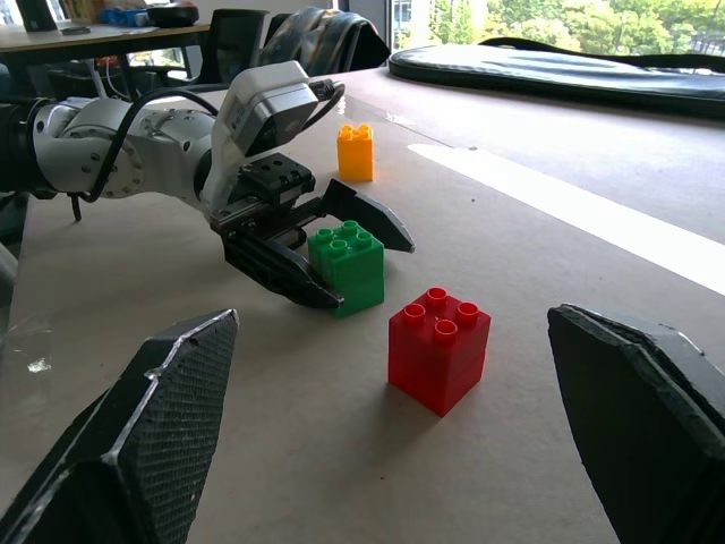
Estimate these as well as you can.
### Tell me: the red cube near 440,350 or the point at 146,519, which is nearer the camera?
The point at 146,519.

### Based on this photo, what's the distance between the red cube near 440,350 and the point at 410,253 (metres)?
Roughly 0.131 m.

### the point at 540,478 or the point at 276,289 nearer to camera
The point at 540,478.

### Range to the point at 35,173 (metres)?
Roughly 0.288 m.

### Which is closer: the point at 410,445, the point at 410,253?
The point at 410,445.

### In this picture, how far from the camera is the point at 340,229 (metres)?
Roughly 0.253 m.

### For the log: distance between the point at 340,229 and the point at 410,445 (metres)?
Roughly 0.124 m.

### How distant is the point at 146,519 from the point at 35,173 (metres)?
Roughly 0.306 m.

